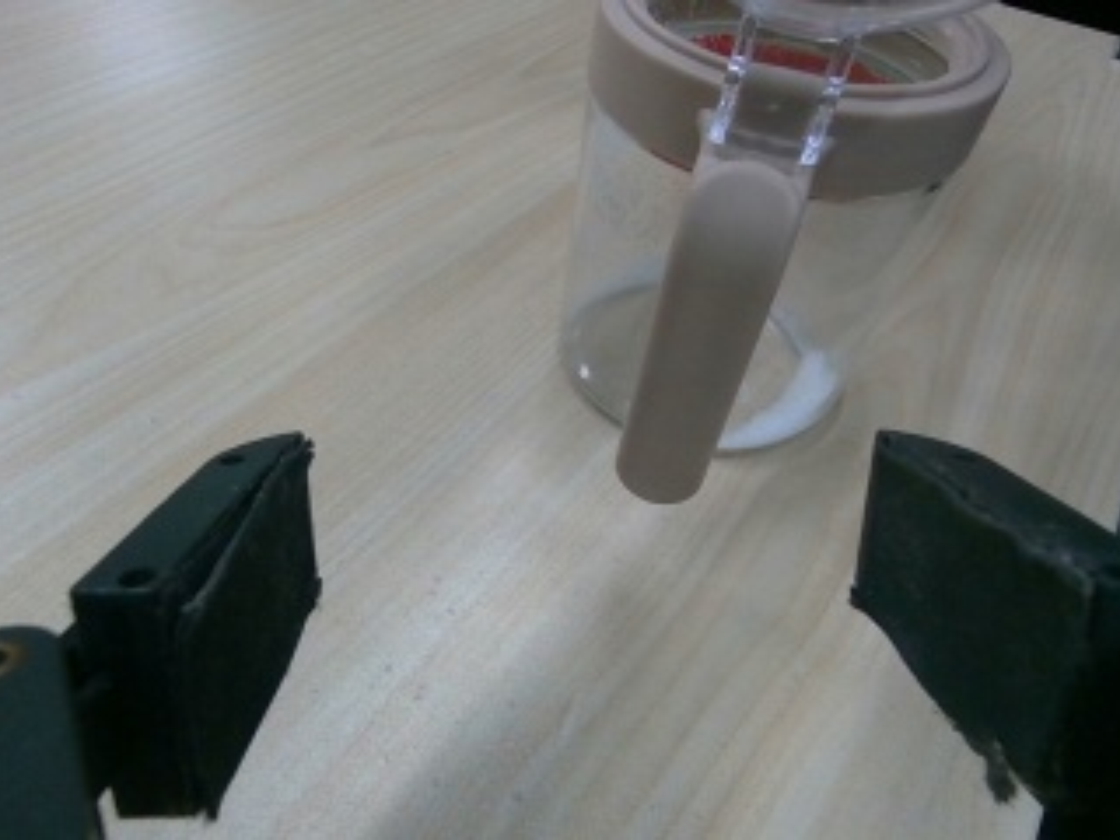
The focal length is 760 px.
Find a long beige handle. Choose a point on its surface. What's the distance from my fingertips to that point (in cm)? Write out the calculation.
Where the fingertips would meet: at (593, 471), depth ≈ 11.4 cm
Long beige handle: at (743, 211), depth ≈ 11.4 cm
Ahead = object depth - fingertip depth = 11.4 - 11.4 = 0.0 cm
Right of the fingertips ≈ 2.3 cm
Down from the fingertips ≈ -3.9 cm
Total distance = √(ahead² + right² + down²) = √(0.0² + 2.3² + (-3.9)²) = 4.5 cm
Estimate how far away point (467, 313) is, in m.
0.23
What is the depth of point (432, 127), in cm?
29.7
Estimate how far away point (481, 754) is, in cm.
14.3
